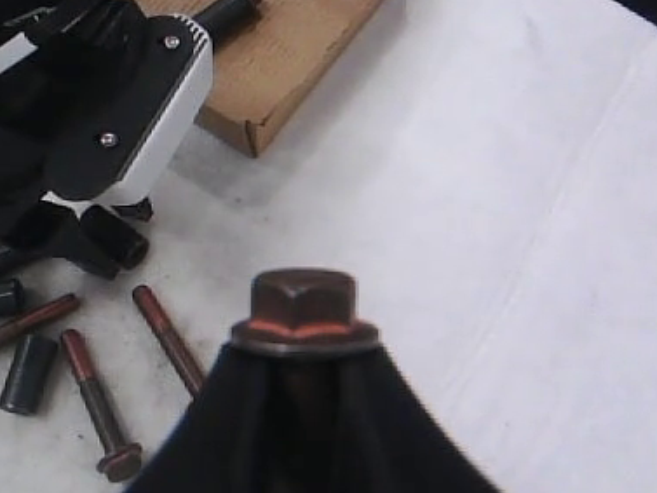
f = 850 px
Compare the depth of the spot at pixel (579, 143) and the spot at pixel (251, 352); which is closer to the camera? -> The spot at pixel (251, 352)
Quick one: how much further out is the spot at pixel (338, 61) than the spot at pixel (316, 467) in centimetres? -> 36.0 centimeters
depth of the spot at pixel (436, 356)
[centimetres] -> 41.4 centimeters
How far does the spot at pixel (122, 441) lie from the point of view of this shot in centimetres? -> 39.2 centimeters
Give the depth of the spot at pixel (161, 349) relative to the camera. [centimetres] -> 41.6 centimeters
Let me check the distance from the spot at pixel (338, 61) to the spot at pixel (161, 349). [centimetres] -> 18.4 centimeters
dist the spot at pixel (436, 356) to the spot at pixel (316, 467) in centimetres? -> 30.7 centimeters
